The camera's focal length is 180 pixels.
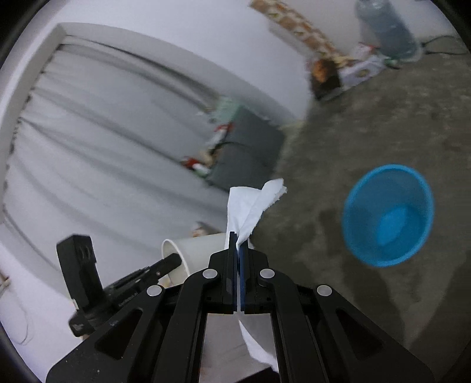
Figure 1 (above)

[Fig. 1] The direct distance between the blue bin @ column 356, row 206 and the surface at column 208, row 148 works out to 107.2 centimetres.
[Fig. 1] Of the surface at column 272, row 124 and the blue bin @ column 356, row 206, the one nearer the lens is the blue bin @ column 356, row 206.
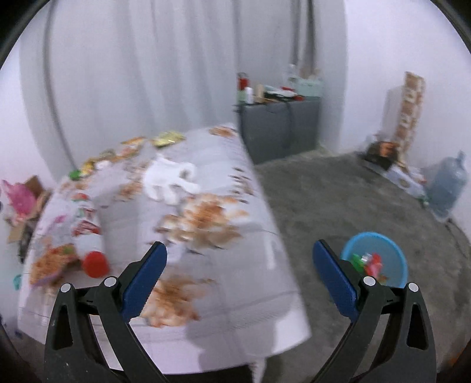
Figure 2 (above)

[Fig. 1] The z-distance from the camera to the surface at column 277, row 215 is 104.5 centimetres.
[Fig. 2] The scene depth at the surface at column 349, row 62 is 76.7 centimetres.
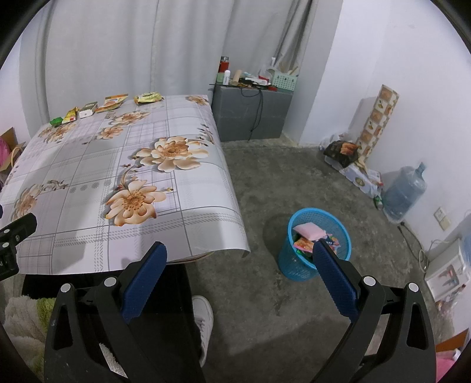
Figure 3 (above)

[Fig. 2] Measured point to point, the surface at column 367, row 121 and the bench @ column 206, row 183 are 141.5 centimetres apart.
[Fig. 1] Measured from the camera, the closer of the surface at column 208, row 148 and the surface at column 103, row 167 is the surface at column 103, row 167.
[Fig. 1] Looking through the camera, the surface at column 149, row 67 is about 105.1 centimetres away.
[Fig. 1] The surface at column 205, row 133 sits 133.3 centimetres from the camera.
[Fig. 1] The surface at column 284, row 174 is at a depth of 114.8 centimetres.
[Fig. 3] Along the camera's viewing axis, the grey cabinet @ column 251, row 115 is 119.5 centimetres out.
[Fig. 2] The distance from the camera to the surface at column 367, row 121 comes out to 106.8 centimetres.
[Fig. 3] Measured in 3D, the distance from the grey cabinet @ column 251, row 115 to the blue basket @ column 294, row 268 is 102.0 centimetres.
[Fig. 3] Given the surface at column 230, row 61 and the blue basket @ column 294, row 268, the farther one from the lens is the surface at column 230, row 61.
